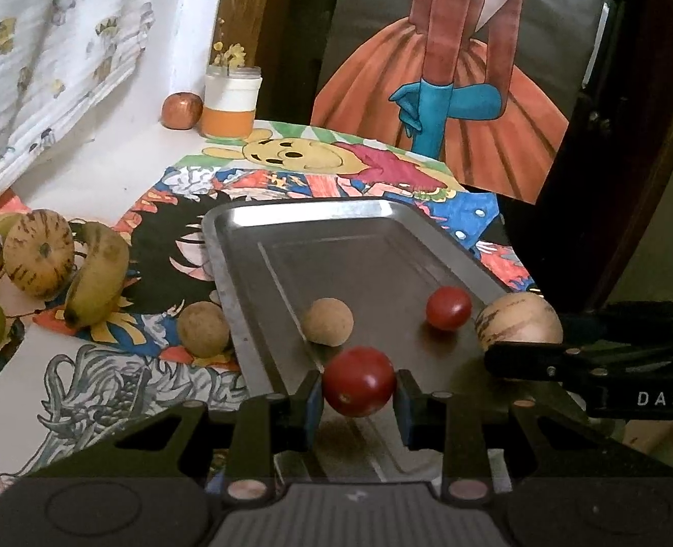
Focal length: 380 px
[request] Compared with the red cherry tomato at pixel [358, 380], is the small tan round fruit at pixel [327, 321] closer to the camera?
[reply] no
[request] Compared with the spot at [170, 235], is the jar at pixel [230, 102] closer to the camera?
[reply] no
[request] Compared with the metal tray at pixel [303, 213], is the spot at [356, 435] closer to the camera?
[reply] yes
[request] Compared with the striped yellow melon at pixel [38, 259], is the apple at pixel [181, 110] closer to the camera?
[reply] no
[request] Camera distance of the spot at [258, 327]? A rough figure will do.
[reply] approximately 21 centimeters
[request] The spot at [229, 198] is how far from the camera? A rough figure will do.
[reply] approximately 35 centimeters
